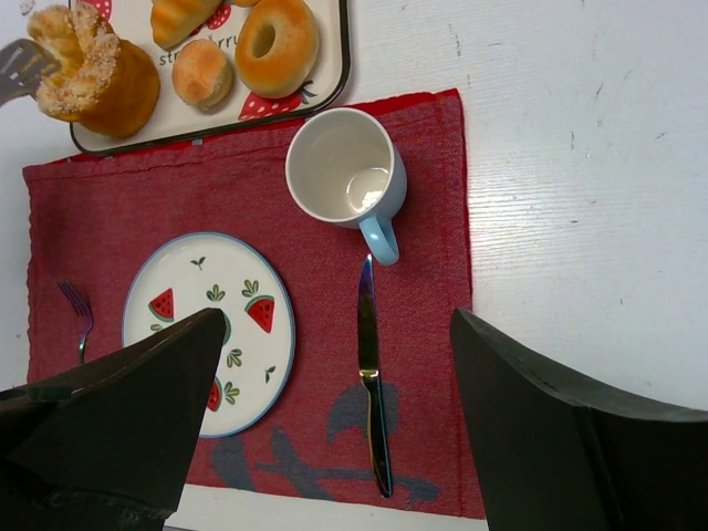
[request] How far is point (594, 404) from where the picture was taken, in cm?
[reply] About 7.3 cm.
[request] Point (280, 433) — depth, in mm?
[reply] It's roughly 424 mm from the lens.
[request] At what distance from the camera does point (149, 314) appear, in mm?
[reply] About 474 mm from the camera.
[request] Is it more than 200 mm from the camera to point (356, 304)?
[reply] yes
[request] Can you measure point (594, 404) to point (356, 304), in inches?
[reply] Approximately 13.2 in.
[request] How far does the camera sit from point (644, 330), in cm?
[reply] That's 33.9 cm.
